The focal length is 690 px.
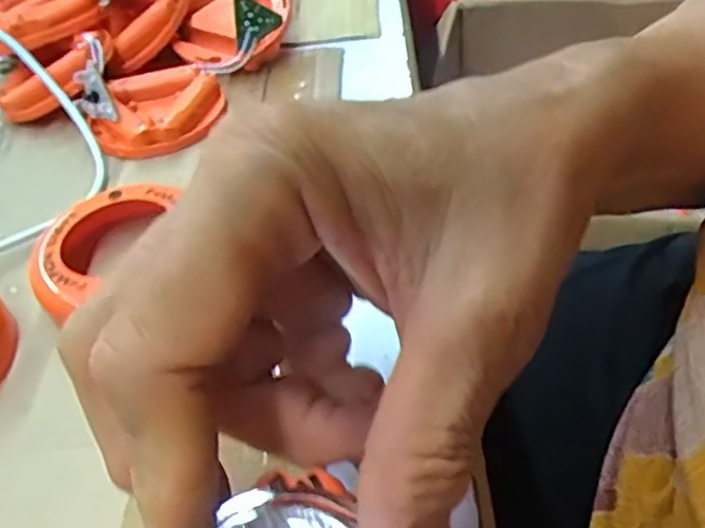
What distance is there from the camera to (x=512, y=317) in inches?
5.30

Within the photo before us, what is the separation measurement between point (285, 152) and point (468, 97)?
0.157 ft

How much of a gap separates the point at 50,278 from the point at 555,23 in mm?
851

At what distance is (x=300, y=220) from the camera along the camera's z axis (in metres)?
0.131

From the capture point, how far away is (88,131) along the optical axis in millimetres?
305

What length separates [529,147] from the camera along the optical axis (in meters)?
0.145

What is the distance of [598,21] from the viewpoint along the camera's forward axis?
96.4 centimetres

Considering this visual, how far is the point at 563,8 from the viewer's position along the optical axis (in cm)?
92.1

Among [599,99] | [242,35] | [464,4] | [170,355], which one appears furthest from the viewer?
[464,4]

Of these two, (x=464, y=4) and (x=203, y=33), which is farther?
(x=464, y=4)

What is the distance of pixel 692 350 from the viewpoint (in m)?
0.251

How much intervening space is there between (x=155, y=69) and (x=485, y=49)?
24.31 inches

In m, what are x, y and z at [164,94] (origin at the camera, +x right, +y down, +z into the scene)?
(-0.092, -0.083, 0.335)

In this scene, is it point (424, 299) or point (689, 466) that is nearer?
point (424, 299)

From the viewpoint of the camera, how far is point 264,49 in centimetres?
34.7

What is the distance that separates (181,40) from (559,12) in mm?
712

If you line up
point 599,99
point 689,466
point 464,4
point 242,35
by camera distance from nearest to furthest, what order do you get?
point 599,99 → point 689,466 → point 242,35 → point 464,4

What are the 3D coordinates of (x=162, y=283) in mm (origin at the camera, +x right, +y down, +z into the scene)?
(-35, 4, 126)

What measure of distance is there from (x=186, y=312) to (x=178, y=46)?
0.844 feet

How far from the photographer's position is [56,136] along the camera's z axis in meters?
0.332

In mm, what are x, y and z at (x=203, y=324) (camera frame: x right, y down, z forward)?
(-27, 11, 126)

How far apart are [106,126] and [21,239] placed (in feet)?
0.243
